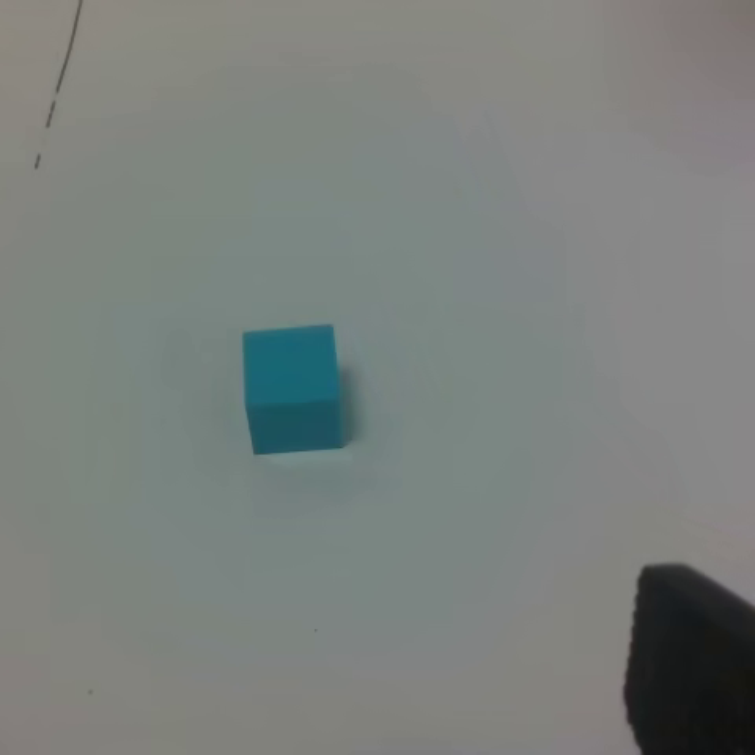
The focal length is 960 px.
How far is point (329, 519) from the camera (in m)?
0.414
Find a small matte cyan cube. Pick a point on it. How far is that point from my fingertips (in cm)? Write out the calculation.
Where the fingertips would meet: at (274, 617), depth ~ 12.0 cm
Small matte cyan cube: at (291, 368), depth ~ 41.4 cm
Forward = object depth - fingertip depth = 41.4 - 12.0 = 29.4 cm
Right of the fingertips ~ 1.3 cm
Down from the fingertips ~ -3.4 cm
Straight-line distance = sqrt(forward**2 + right**2 + down**2) = sqrt(29.4**2 + 1.3**2 + (-3.4)**2) = 29.6 cm
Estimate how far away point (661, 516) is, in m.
0.402
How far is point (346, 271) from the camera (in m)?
0.506
